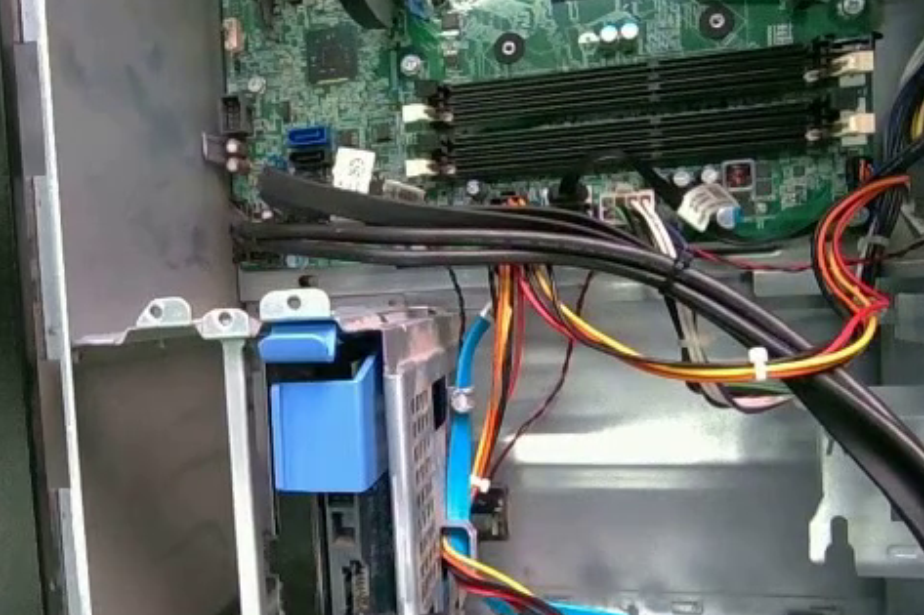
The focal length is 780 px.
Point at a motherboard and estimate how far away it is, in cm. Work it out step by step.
Pixel: (456, 34)
Opposite edges: (225, 52), (872, 52)
Apparent span = 872 - 225 = 647 px
Physical span ≈ 24.0 cm
Depth = focal length × physical span / apparent span = 780 × 24.0 / 647 = 28.9 cm
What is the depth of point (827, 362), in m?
0.20
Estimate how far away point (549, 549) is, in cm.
32.4
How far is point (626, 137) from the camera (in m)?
0.28
